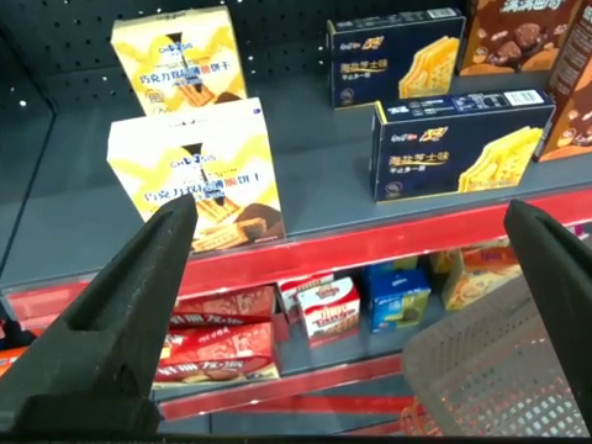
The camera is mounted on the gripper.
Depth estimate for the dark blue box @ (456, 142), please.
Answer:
37.5 centimeters.
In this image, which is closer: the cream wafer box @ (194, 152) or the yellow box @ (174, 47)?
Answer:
The cream wafer box is closest.
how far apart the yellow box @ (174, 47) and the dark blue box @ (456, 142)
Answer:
Best guess: 28.9 centimeters.
